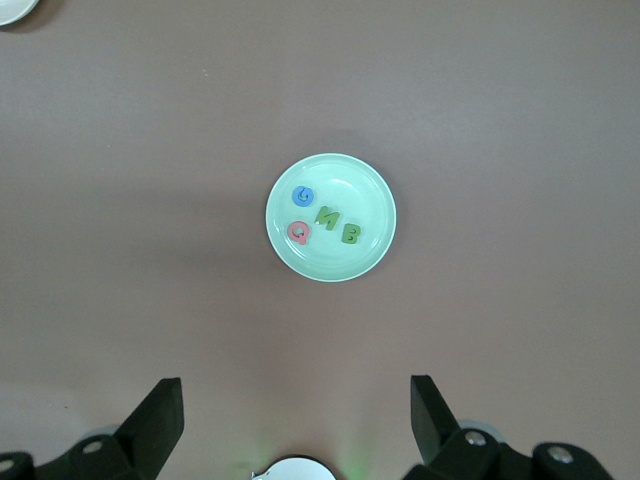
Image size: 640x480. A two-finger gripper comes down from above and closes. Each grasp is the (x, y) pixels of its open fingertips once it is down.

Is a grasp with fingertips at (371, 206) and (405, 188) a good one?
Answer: Yes

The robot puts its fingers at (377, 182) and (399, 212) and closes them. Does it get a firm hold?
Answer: No

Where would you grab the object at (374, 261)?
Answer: [[376, 228], [403, 226]]

